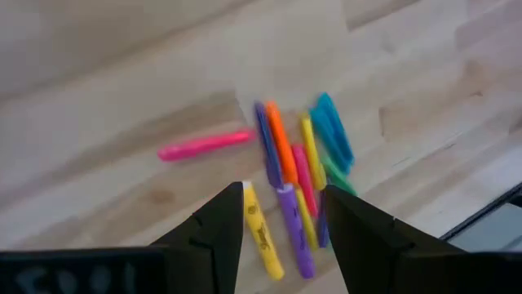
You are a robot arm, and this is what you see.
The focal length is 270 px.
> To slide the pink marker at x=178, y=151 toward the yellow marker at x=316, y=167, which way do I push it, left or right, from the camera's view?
Right
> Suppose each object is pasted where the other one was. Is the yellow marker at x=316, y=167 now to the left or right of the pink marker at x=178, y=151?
Left
